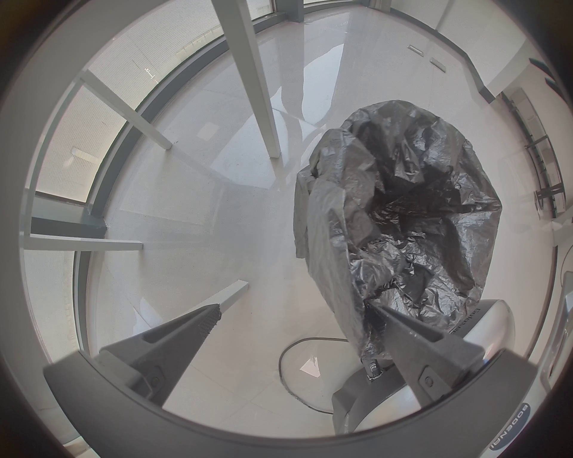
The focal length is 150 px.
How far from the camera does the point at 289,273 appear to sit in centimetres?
34.1

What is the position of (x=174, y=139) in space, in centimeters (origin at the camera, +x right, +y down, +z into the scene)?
(-37.7, -30.0, 39.5)

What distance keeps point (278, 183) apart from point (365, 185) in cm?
27.3

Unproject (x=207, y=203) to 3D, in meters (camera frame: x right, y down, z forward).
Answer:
(-0.205, -0.068, 0.367)

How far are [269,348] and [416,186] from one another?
438 millimetres

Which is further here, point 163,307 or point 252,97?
point 163,307

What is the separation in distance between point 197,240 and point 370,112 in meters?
0.417

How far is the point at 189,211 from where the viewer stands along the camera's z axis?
369mm

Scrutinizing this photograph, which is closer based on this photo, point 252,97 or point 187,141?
point 252,97

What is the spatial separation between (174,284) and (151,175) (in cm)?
36.1

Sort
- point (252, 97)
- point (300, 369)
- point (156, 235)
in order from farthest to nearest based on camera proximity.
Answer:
point (156, 235) → point (300, 369) → point (252, 97)

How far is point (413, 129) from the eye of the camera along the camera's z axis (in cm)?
11.2

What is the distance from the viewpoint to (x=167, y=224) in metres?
0.370

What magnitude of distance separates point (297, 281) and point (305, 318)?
0.310ft

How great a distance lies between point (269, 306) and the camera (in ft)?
1.106

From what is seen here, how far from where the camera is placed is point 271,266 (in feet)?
1.130

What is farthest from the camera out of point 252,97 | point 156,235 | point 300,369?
point 156,235

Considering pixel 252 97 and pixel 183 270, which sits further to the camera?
pixel 183 270

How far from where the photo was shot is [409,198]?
6.09 inches

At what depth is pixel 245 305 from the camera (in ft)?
1.118

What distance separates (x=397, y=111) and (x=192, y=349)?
241 millimetres

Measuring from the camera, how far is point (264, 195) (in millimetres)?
359

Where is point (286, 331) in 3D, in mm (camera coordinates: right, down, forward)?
(-4, 244, 330)
